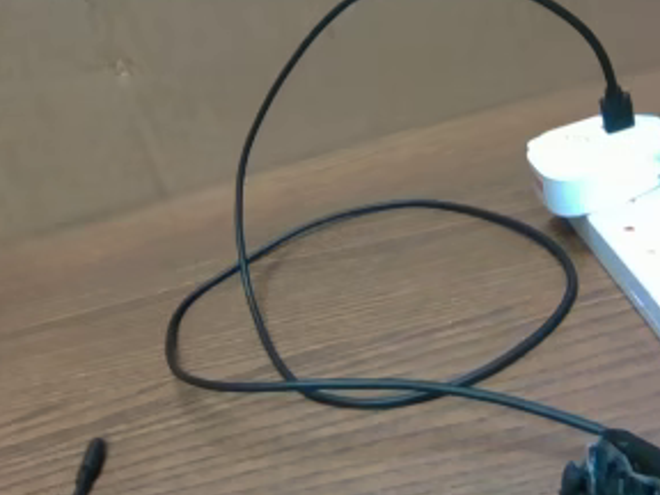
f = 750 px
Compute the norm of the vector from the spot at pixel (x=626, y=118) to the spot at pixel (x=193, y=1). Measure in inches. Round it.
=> That's roughly 13 inches.
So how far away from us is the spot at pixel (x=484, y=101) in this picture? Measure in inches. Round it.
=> I'd say 24 inches.
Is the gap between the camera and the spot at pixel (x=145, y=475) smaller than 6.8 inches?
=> no
